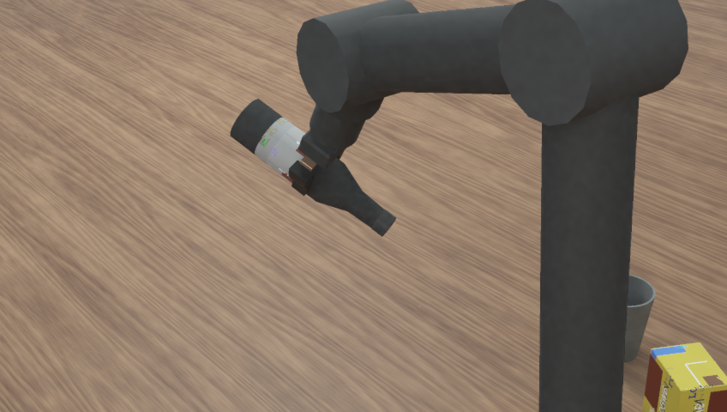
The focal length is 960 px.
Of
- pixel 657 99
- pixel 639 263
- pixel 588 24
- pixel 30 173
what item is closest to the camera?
pixel 588 24

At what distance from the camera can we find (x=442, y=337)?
4.465 feet

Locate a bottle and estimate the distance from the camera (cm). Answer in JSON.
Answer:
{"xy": [285, 153], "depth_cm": 118.4}

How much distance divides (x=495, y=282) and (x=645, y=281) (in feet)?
0.848

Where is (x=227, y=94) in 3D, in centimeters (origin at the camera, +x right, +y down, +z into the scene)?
(-31.0, -25.4, 219.1)

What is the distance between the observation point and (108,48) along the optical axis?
2498 mm

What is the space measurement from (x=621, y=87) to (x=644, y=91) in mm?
42

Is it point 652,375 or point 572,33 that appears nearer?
point 572,33

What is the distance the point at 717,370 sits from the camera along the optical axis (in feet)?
3.571

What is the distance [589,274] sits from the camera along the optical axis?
80.3 cm

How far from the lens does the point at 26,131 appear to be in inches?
80.41

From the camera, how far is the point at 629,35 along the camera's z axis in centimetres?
71.0

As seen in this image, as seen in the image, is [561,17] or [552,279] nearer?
[561,17]

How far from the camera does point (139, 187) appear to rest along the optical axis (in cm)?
179.8

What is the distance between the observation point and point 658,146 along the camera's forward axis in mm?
1885

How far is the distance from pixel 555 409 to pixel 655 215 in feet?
2.801

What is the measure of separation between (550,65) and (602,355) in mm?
272

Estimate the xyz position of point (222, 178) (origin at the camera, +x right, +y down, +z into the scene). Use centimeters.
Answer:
(-26.7, -5.1, 181.9)
